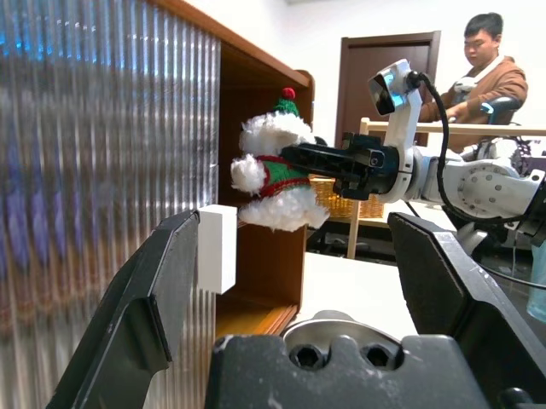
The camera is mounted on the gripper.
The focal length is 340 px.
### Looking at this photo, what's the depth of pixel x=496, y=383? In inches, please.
2.5 inches

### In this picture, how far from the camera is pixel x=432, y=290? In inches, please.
3.2 inches

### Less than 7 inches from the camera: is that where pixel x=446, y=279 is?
yes

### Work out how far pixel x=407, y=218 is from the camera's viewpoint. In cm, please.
9.9 centimetres

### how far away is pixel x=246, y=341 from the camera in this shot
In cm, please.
6.0 centimetres

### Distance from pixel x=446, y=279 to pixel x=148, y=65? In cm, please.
21.4 centimetres

